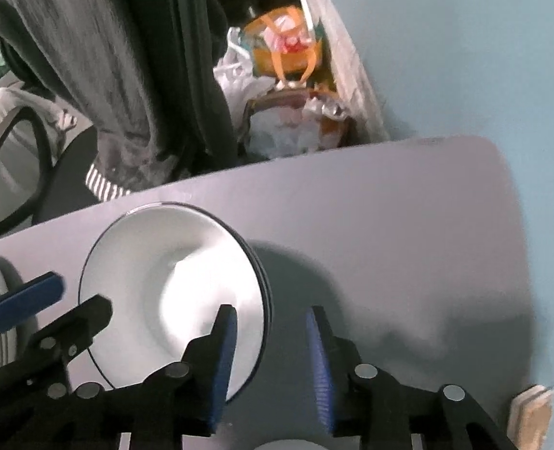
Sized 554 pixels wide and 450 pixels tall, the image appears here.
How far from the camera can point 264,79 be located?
0.63 meters

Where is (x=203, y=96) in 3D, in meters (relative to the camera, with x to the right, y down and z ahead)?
(-0.049, -0.087, 0.183)

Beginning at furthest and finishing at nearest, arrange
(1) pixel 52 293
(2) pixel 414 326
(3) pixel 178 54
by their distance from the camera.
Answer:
1. (2) pixel 414 326
2. (3) pixel 178 54
3. (1) pixel 52 293

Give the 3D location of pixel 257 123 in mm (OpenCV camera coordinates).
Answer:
(-43, -230, 647)

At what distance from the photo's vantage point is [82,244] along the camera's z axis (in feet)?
0.72

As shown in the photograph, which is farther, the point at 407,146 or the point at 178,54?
the point at 407,146

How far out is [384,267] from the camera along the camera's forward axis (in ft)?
0.63

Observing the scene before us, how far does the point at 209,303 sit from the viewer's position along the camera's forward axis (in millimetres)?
180

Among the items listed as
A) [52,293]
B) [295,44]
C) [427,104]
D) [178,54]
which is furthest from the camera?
[295,44]

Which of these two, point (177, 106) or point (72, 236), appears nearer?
point (72, 236)

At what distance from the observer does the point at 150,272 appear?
172 mm

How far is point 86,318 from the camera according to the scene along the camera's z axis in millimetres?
104

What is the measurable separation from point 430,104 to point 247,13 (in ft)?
2.34

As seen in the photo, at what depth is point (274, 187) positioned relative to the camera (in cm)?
20.8

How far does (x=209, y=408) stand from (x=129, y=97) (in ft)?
1.14

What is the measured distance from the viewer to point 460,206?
19.1 centimetres

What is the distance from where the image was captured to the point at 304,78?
2.174ft

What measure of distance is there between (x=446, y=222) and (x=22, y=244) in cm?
39.6

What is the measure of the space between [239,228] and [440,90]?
25.9 cm

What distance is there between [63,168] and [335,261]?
1.822 ft

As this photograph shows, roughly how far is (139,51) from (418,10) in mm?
294

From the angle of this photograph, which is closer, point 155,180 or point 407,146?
point 407,146

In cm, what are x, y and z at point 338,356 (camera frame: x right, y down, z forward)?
(2.0, 4.1, 8.6)
